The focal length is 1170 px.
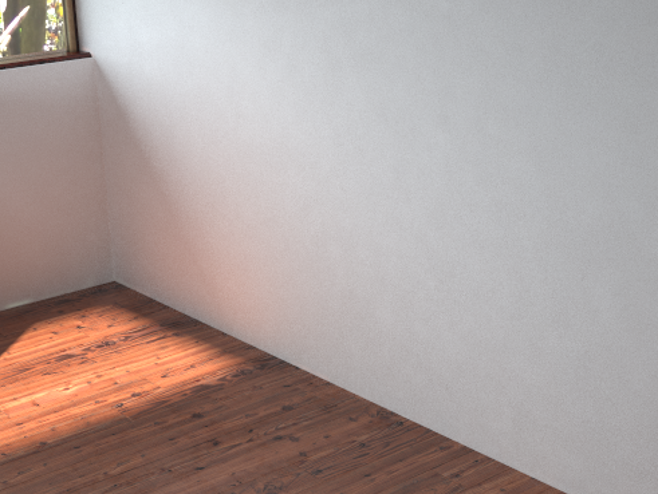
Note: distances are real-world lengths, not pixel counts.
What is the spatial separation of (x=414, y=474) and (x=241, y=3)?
1.51 meters

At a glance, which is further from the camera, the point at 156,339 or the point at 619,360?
the point at 156,339

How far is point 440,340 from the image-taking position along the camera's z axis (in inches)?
125

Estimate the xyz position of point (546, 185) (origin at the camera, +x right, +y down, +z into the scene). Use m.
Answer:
(0.51, -0.15, 2.75)

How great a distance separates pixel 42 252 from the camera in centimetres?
448

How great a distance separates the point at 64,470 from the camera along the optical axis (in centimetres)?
316

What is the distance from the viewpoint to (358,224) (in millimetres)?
3350

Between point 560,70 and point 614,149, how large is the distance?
0.72ft

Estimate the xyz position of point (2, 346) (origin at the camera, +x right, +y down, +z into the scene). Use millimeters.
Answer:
(-1131, 340, 4066)

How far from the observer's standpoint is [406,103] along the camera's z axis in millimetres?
3068

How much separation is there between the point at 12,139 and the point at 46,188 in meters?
0.24

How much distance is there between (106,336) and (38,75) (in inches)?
40.2

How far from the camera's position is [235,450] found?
10.6ft

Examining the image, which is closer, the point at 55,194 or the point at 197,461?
the point at 197,461

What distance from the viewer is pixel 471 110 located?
288 cm

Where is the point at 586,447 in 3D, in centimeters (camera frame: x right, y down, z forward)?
(61, 47, 284)

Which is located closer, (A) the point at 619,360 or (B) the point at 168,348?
(A) the point at 619,360

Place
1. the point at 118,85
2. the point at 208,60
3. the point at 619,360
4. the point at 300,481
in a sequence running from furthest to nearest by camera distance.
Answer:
the point at 118,85 > the point at 208,60 > the point at 300,481 > the point at 619,360

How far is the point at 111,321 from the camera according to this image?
424 centimetres

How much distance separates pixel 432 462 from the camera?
3114 mm

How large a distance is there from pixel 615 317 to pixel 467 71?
69 cm

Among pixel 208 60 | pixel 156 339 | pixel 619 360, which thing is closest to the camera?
pixel 619 360

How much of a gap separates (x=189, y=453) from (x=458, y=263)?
898 mm
